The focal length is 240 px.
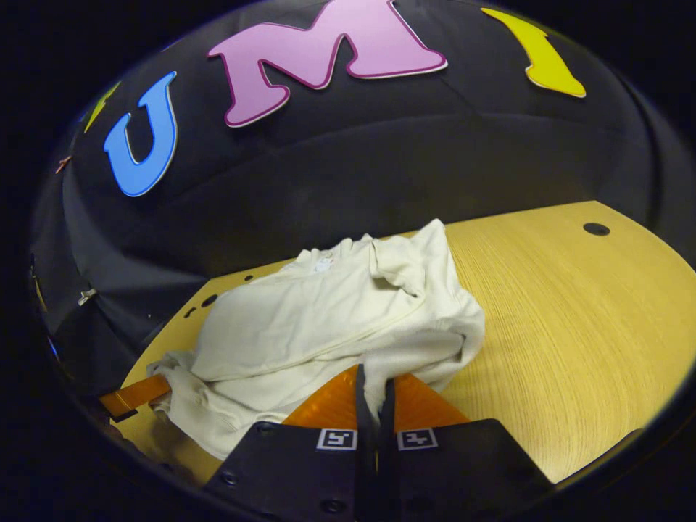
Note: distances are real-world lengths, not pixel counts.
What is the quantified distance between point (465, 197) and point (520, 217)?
0.425 ft

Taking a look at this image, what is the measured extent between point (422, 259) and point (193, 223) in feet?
1.75

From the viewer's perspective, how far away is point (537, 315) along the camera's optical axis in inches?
7.33

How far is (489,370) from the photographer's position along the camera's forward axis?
0.16 metres

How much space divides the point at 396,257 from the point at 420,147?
0.712ft

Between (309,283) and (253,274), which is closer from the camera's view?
(309,283)

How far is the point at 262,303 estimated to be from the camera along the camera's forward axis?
38.8 cm

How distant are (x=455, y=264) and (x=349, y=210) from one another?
0.24 meters

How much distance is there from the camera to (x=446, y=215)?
438 millimetres

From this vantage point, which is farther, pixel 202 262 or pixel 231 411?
pixel 202 262

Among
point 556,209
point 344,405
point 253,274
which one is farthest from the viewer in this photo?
point 253,274

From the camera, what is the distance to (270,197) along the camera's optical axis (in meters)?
0.43

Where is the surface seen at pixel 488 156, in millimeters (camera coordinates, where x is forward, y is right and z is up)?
(320, 243, 214)

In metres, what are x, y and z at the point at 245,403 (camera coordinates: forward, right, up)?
(0.208, -0.127, -0.188)

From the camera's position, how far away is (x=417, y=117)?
29.0cm

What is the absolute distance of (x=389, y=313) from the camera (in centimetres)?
26.2

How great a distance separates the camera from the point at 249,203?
1.447 feet

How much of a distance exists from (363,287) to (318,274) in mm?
125

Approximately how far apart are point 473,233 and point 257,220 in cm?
44.5

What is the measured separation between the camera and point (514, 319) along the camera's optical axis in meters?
0.20

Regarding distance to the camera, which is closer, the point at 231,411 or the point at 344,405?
the point at 344,405

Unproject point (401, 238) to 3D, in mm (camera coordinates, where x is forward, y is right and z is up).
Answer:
(409, 95, 46)

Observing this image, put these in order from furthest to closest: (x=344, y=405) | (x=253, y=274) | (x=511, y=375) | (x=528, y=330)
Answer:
1. (x=253, y=274)
2. (x=528, y=330)
3. (x=511, y=375)
4. (x=344, y=405)
